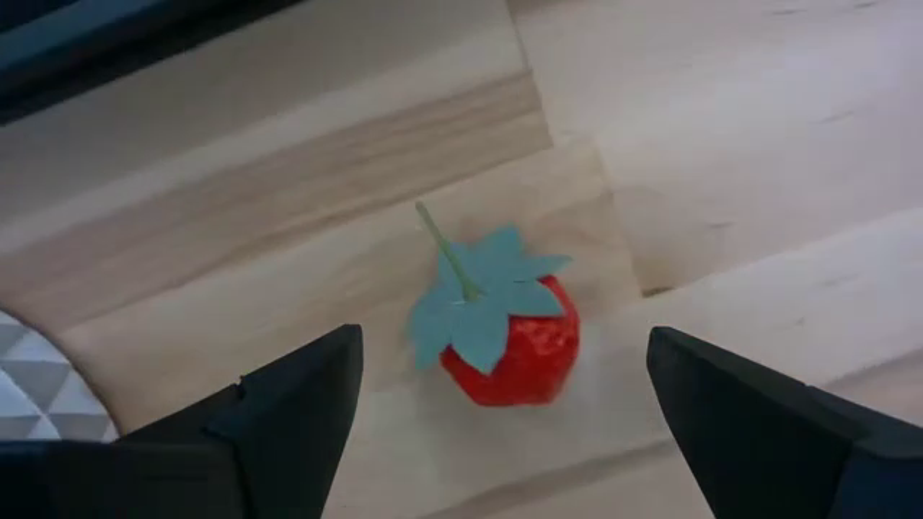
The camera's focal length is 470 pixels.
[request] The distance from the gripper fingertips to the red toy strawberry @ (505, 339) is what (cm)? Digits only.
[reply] 2.2
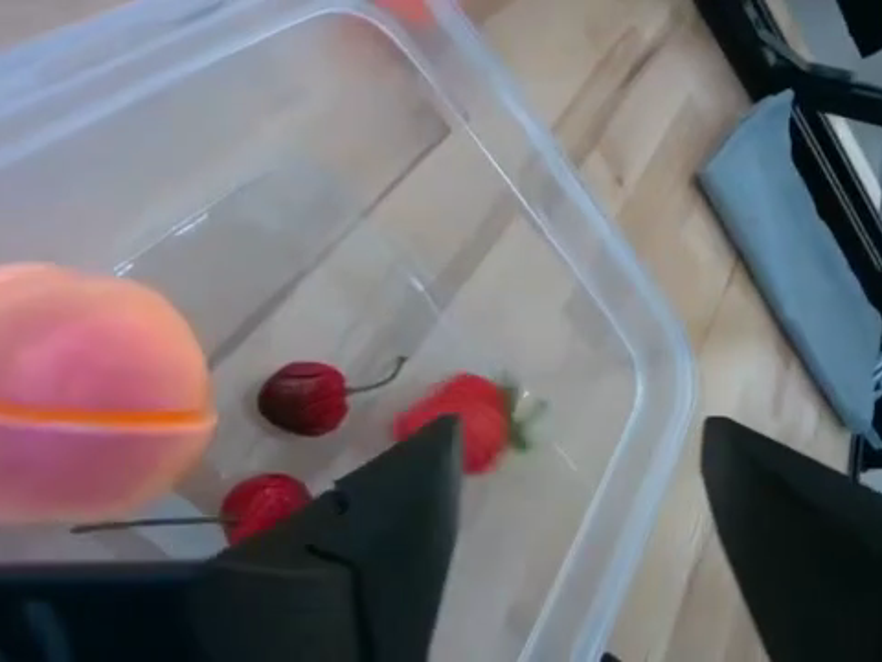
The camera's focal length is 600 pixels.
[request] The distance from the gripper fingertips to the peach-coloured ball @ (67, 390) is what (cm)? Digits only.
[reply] 9.4
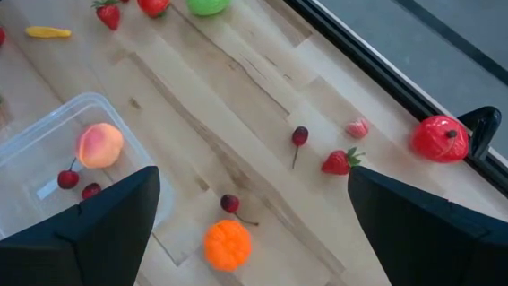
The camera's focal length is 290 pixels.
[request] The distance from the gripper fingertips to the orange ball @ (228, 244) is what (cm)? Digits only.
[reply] 22.6
